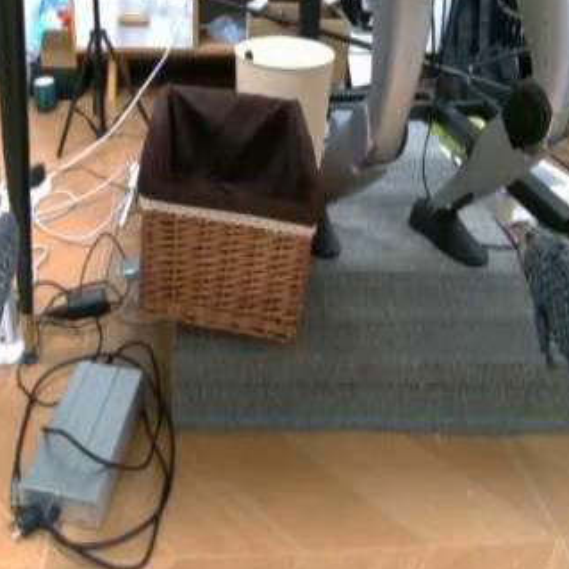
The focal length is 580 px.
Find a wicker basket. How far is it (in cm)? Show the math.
Location: (229, 223)
Opposite edges: (139, 257), (306, 285)
Size in the image = √((306 - 139)² + (285 - 257)²) = 169 px
Physical size ≈ 29.2 cm
Depth = focal length × physical size / size in the image = 580 × 29.2 / 169 = 100.2 cm
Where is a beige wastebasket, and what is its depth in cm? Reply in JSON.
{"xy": [282, 68], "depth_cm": 130.3}
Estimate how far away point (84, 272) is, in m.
1.43
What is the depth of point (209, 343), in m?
1.03
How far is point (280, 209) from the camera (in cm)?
95.3
